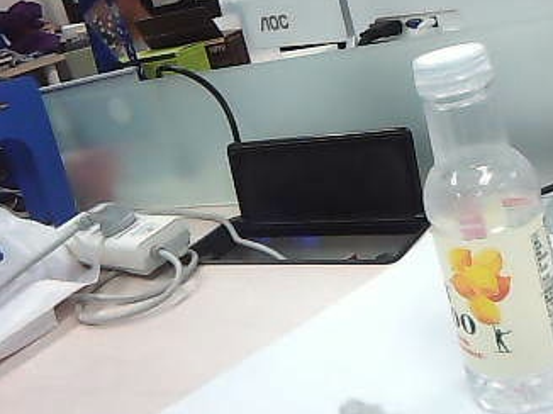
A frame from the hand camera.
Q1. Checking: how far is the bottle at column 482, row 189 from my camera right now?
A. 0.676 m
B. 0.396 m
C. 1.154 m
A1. B

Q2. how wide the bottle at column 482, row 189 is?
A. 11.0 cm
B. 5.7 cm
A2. B

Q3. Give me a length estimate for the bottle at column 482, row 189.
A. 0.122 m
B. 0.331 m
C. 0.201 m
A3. C

